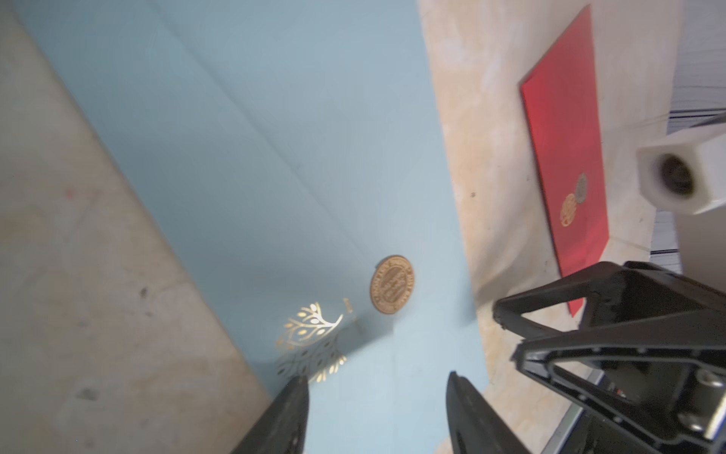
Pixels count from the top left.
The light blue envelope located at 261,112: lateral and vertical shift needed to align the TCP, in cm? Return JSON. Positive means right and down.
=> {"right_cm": -3.2, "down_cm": -8.6}
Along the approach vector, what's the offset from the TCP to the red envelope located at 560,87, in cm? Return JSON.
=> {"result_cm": 13.7}
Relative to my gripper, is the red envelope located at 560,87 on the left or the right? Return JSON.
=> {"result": "right"}
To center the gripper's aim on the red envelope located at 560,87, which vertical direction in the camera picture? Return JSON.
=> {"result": "up"}
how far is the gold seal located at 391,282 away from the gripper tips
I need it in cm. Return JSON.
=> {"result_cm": 3.8}
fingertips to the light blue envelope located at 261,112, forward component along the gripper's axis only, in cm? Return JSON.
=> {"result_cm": 2.0}
